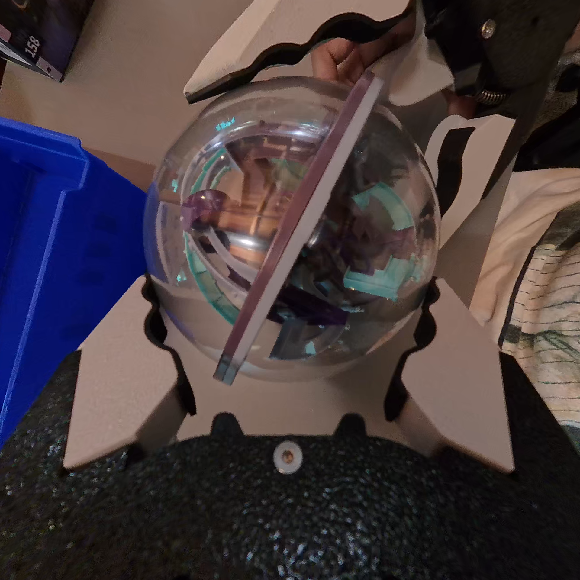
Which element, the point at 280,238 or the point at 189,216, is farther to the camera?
the point at 189,216

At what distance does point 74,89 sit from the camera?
28.6 centimetres

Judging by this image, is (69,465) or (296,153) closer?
(69,465)

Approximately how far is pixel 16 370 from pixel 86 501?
7.46 inches

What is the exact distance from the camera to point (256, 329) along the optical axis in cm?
7.5

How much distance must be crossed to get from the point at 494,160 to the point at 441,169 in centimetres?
2.4

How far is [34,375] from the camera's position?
0.179 meters

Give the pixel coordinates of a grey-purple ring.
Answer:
(301, 219)

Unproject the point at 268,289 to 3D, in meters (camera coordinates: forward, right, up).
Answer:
(0.072, -0.007, 0.000)

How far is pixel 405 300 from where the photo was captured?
0.336 feet

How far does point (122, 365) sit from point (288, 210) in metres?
0.068

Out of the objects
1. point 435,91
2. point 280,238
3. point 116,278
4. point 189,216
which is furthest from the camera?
point 116,278

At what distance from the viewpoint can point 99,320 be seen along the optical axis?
0.222 metres

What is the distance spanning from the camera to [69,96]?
287 millimetres

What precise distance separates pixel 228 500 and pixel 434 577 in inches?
1.34

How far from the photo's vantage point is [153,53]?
0.881 ft

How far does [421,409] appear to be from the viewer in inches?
2.45

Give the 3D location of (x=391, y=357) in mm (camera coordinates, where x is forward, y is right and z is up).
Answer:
(221, 92, -61)

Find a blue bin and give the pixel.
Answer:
(47, 251)
